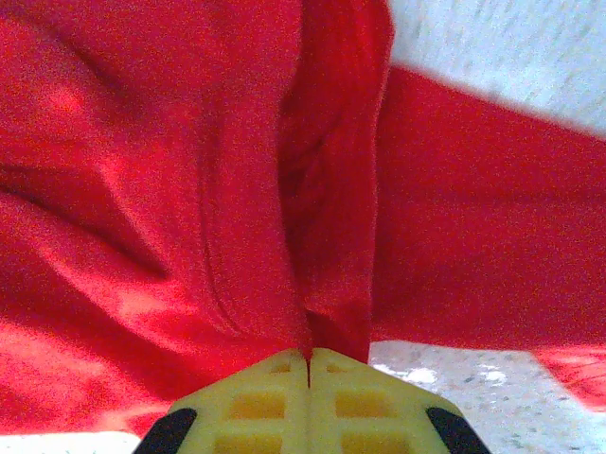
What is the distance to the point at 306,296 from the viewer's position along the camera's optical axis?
0.143 metres

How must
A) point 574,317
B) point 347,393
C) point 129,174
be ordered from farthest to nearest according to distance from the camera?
1. point 129,174
2. point 574,317
3. point 347,393

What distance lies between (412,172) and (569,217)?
0.060 m

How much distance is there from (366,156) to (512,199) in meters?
0.059

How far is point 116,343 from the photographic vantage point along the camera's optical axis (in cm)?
16.4

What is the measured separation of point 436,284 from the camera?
144 mm

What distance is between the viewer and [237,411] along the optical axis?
69mm

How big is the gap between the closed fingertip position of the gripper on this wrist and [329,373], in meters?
0.018

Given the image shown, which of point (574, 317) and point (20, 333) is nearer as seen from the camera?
point (574, 317)

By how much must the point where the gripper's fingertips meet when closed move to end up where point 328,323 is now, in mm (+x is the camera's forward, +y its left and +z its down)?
(49, -8, 1)

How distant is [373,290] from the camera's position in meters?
0.148

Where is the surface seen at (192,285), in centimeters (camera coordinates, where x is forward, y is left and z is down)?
(14.9, 4.5, 2.2)

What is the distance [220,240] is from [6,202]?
0.350 feet

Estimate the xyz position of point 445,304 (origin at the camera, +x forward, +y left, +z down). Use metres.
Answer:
(0.142, -0.054, 0.028)

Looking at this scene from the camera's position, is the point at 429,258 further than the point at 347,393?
Yes

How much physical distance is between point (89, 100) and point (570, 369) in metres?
0.227

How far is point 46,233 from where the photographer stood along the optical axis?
16.5cm

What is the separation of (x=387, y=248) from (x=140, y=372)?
119 millimetres

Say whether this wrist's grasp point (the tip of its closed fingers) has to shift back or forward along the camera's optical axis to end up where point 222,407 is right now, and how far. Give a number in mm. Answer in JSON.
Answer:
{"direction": "back", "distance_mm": 28}

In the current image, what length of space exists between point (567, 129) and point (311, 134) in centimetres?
9.9

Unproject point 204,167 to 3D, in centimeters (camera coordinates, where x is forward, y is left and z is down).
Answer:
(14.9, 4.0, -2.5)

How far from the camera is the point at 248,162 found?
0.485 ft

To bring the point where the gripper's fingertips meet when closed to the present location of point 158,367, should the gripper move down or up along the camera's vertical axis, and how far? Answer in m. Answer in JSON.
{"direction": "down", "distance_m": 0.026}

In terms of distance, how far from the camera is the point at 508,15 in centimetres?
14.3

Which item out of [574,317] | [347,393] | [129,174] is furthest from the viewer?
[129,174]

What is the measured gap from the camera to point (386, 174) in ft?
0.493

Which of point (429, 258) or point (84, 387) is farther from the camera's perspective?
point (84, 387)
